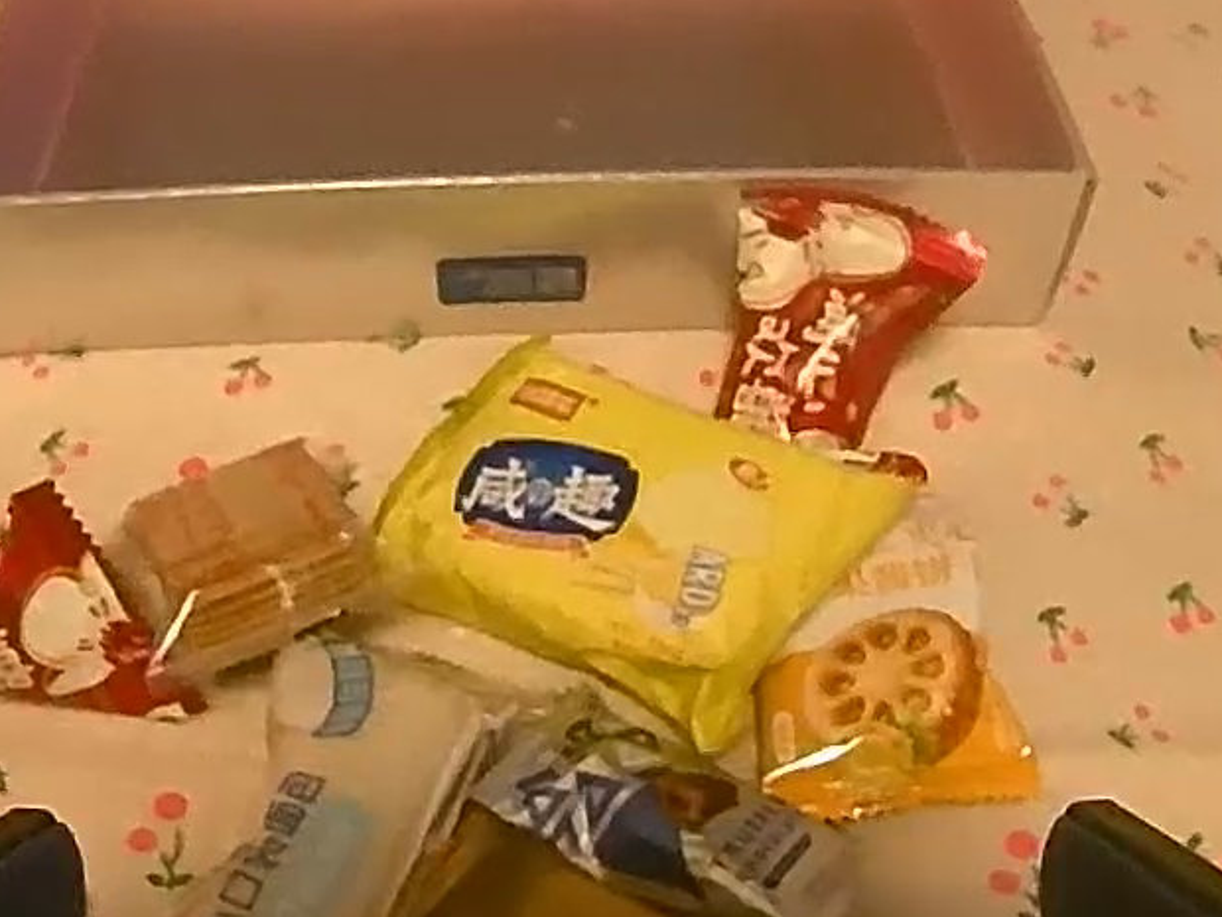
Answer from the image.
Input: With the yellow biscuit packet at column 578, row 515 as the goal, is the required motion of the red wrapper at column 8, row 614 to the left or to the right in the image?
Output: right
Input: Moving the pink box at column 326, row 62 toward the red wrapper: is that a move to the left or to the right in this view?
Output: left
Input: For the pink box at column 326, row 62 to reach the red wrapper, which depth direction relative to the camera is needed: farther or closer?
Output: closer
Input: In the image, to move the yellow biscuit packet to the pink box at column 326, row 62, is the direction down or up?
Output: up
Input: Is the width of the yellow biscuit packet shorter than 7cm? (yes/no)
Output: yes
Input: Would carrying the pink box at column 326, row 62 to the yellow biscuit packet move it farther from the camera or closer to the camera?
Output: closer
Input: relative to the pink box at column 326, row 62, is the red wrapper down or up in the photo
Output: down
